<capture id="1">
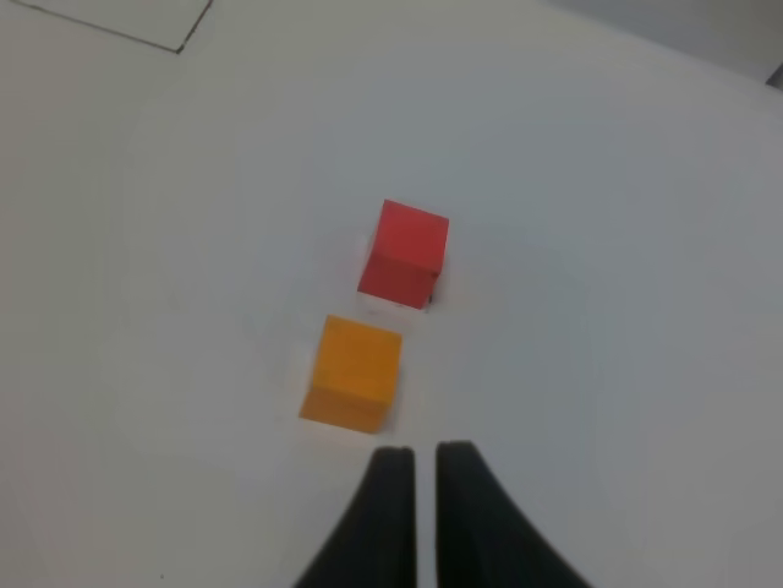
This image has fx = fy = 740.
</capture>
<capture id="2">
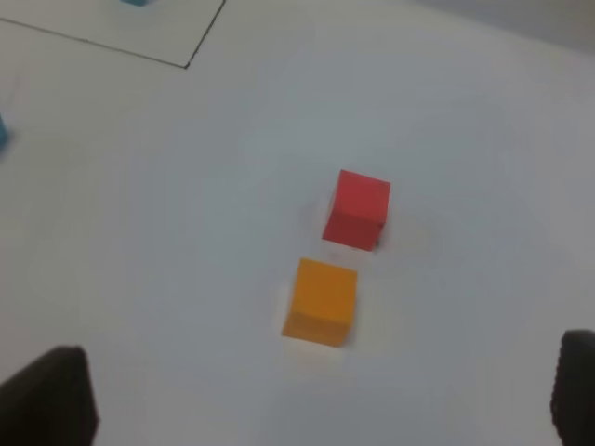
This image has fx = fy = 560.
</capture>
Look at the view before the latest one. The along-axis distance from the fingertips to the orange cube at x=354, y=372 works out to 21.2 cm.
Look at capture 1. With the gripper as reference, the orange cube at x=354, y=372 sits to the left.
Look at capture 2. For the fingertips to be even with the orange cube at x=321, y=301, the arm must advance 21.0 cm.
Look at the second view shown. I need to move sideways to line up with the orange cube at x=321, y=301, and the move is 1.8 cm right.
